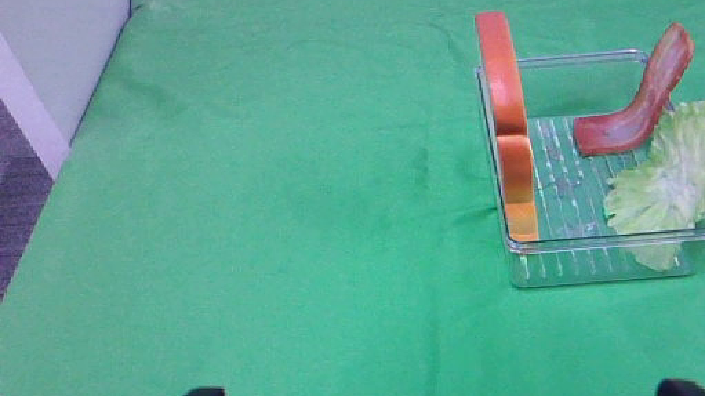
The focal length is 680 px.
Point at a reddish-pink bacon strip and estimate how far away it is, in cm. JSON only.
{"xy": [614, 131], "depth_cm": 53.6}
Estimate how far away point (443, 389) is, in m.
0.400
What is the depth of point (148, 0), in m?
0.699
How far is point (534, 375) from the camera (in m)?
0.404
